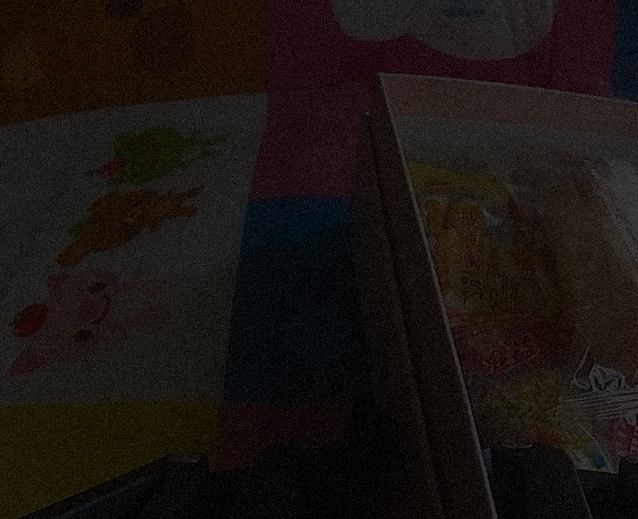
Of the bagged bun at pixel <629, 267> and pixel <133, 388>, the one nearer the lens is the bagged bun at pixel <629, 267>.
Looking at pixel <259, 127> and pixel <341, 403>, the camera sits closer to pixel <341, 403>.
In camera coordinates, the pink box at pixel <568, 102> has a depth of 188 mm.
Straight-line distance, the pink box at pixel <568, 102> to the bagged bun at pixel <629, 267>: 75 mm.
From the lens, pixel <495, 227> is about 183 mm away.
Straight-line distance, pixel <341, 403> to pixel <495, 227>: 76 mm.
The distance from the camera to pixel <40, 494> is 152 mm.
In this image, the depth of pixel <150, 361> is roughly 187 mm.
